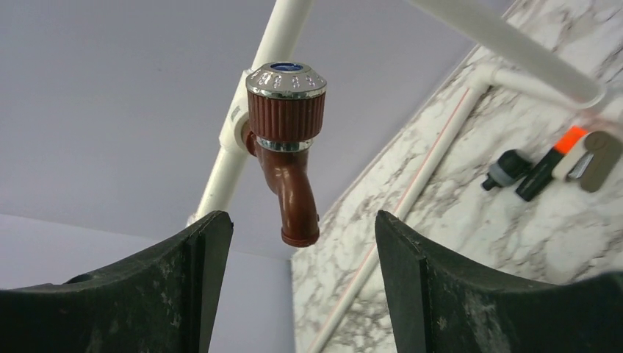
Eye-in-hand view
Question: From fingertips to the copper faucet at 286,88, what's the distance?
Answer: That's about 2.3 in.

